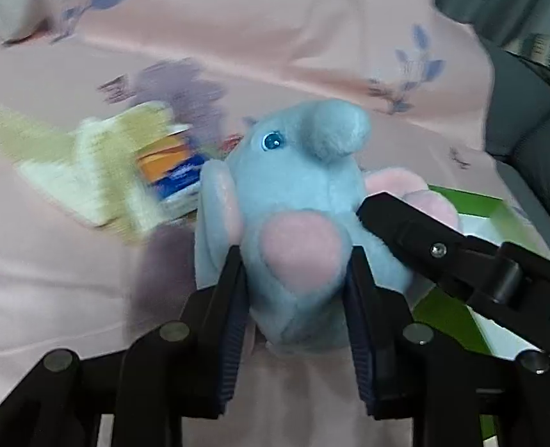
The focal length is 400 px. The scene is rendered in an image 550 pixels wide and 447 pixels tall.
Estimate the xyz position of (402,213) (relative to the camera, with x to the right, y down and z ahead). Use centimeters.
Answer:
(4.3, -0.3, 12.8)

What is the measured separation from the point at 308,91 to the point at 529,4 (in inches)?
46.53

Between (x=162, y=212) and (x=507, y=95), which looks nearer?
(x=162, y=212)

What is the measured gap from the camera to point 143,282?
10.21 inches

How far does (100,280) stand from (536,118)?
1050 millimetres

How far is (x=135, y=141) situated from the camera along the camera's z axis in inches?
13.14

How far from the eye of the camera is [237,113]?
0.497m

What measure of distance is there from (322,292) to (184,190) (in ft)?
0.654

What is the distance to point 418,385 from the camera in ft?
0.231

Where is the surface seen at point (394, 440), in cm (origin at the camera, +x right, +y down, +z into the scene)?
(9.1, 17.9, 27.1)

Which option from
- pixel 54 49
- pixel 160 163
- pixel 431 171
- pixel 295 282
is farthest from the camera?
pixel 431 171

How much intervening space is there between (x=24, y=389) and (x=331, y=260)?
8.5 centimetres

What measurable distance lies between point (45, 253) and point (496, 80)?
0.932 m

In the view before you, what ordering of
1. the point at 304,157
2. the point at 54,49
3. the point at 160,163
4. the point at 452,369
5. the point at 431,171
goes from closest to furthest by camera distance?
1. the point at 452,369
2. the point at 304,157
3. the point at 160,163
4. the point at 54,49
5. the point at 431,171

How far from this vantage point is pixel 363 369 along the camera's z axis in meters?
0.082

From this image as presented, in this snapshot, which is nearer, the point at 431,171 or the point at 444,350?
the point at 444,350

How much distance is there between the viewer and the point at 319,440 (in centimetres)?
25.5

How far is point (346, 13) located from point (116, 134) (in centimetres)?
47.5

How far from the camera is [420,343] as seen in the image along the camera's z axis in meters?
0.076

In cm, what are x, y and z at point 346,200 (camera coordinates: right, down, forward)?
(2.5, -0.8, 13.5)

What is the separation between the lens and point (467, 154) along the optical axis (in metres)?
0.728

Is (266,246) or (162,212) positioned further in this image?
(162,212)

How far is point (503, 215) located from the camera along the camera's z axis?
0.463 metres
